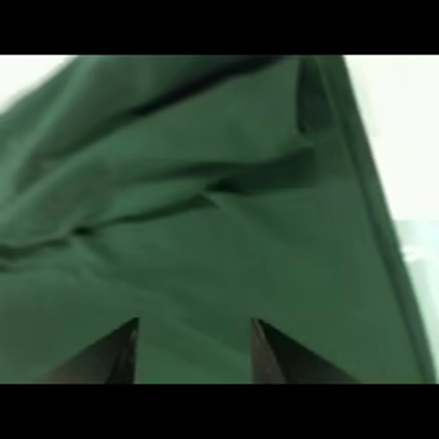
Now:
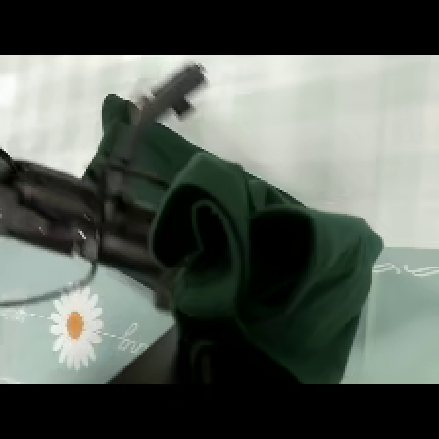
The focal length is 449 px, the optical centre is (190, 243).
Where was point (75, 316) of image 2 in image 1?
out of view
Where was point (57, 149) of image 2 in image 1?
out of view
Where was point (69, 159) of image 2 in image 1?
out of view
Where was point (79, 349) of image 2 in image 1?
out of view
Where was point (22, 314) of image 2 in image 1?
out of view
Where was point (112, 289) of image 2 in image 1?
out of view
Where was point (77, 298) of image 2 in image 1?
out of view
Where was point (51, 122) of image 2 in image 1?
out of view
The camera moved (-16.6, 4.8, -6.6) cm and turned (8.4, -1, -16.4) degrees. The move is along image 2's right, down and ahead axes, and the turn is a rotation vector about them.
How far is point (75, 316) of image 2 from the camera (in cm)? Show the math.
Match in image 1: out of view, so can't triangulate
Depth by eye ≈ 63.0 cm
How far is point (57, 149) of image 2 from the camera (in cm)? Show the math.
Match in image 1: out of view, so can't triangulate
Depth by eye ≈ 69.3 cm
